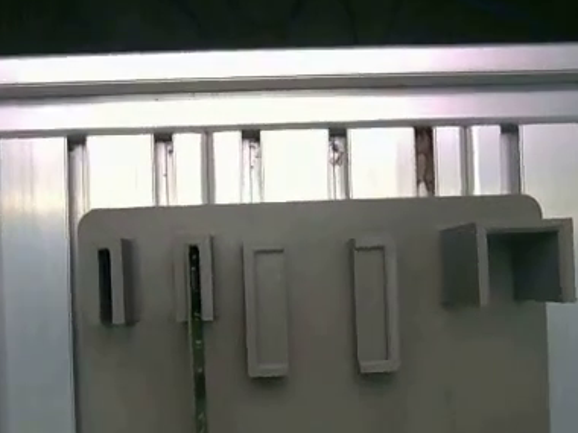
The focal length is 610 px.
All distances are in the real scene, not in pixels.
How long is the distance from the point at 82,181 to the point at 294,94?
0.106m

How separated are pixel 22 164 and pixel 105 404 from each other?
0.115m

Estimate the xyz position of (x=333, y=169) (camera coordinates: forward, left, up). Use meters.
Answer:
(0.286, -0.020, 0.021)

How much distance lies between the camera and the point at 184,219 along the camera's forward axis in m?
0.265

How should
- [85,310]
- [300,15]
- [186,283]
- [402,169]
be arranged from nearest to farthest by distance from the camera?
[186,283]
[85,310]
[402,169]
[300,15]

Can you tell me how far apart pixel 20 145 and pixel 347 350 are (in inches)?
6.86

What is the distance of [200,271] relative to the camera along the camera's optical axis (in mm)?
243

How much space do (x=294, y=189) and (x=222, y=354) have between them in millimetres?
81

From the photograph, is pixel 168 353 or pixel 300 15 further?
pixel 300 15

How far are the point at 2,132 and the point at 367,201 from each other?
0.168 m

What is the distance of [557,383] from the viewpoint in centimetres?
28.0

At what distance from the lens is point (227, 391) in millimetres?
260

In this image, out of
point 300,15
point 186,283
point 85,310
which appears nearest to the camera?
point 186,283

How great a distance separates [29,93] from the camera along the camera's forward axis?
0.898 feet

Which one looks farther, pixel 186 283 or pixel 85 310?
pixel 85 310

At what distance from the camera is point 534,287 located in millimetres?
261

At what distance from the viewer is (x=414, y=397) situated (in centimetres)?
26.7

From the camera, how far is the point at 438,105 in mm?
290

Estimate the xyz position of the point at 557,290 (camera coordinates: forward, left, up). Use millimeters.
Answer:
(243, -104, -30)

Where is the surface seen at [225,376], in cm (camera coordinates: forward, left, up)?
(26.0, 2.8, -7.0)

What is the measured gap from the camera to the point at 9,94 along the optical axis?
0.896 ft

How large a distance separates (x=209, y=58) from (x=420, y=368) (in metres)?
0.169
